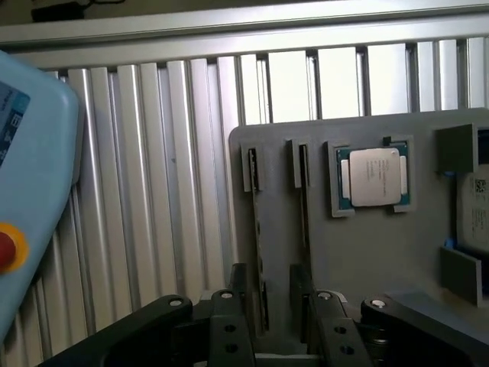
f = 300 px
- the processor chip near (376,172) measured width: 0.039 meters.
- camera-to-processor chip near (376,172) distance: 0.222 meters.
